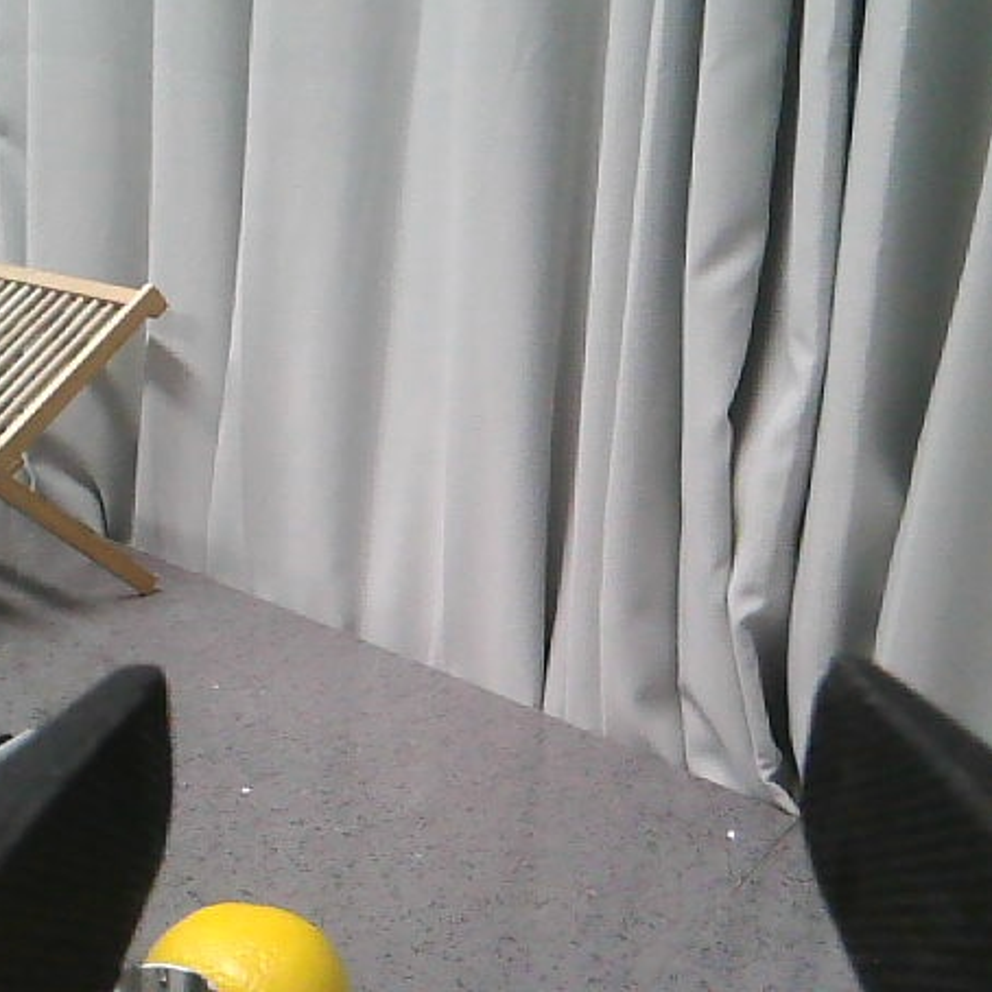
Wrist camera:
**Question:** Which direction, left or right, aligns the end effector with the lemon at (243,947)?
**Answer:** Left

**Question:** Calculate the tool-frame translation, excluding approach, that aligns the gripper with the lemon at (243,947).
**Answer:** Left 10.0 centimeters, down 26.1 centimeters

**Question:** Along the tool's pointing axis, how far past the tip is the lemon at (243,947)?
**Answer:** 22.9 centimeters

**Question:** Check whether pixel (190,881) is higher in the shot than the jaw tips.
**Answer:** No

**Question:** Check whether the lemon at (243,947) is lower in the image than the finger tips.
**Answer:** Yes

